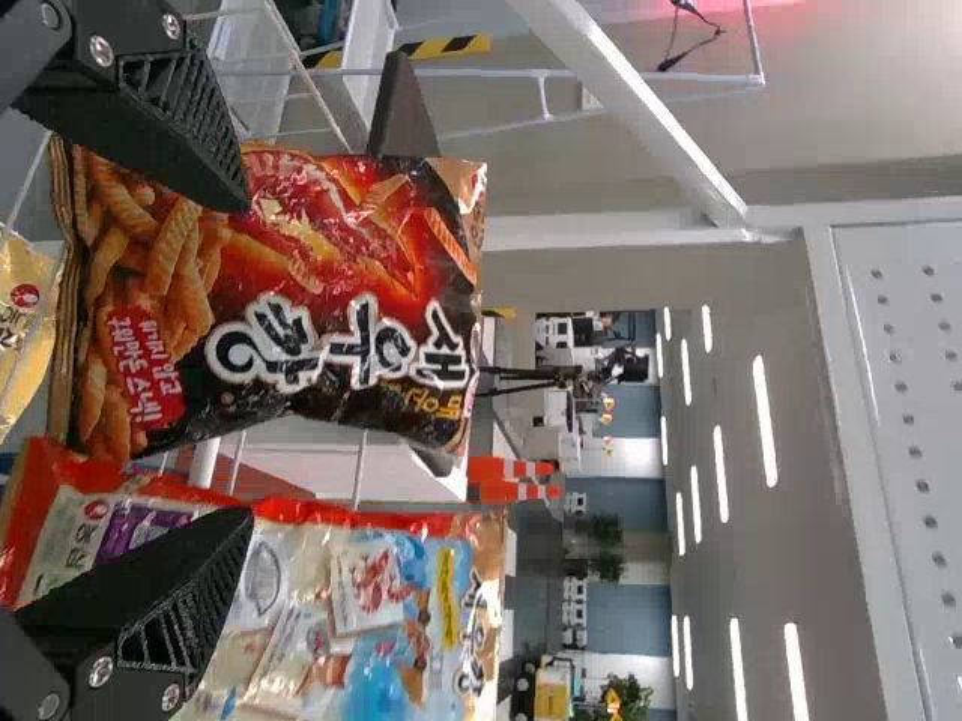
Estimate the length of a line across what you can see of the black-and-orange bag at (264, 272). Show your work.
Real size ≈ 11.8 cm
Endpoints: (258, 422), (269, 149)
Size in pixels = sqrt((269 - 258)^2 + (422 - 149)^2) = 273 px
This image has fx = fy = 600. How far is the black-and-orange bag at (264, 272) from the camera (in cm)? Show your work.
Depth = focal length * real size / size in pixels = 600 * 11.8 / 273 = 25.9 cm
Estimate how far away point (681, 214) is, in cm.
34.0
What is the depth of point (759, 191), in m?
1.768
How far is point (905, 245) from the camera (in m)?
0.313
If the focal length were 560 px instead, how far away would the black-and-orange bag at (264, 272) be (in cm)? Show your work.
Depth = focal length * real size / size in pixels = 560 * 11.8 / 273 = 24.2 cm
